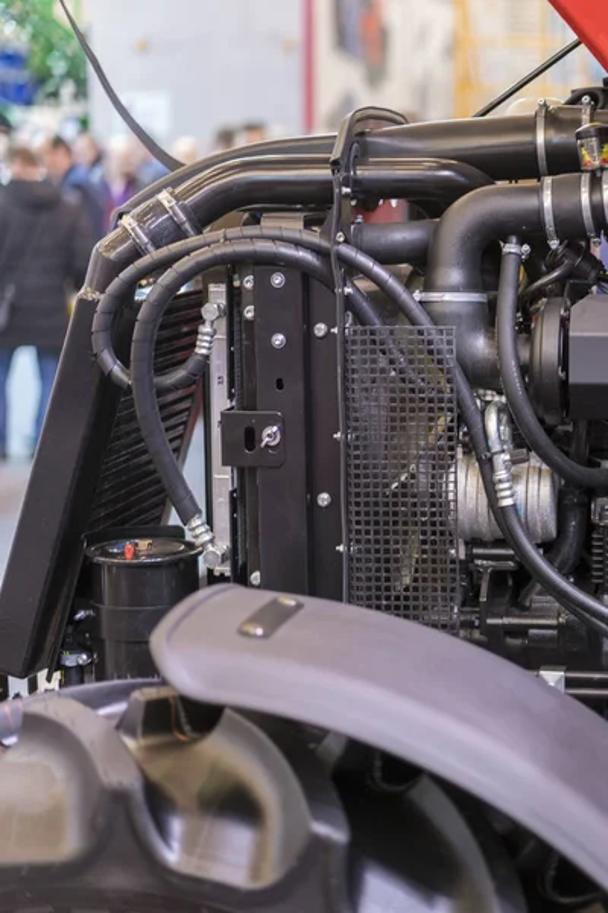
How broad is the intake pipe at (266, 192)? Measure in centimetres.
8.0

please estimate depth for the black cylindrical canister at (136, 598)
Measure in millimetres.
3471

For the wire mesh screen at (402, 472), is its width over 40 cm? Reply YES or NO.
NO

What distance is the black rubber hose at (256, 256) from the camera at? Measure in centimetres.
330.4

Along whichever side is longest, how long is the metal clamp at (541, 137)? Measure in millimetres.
135

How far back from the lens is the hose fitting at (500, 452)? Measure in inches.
129.1

